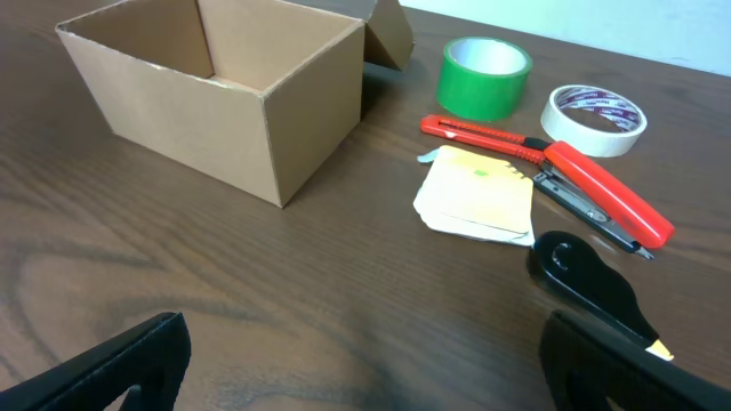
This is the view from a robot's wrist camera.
Say whether the arm needs to shift left or right to align with the green tape roll.

Right

Looking at this frame, should the TCP go left to align with the red cutter?

Nope

Could you estimate how far the red cutter is from the camera, in millimetres?

Around 281 mm

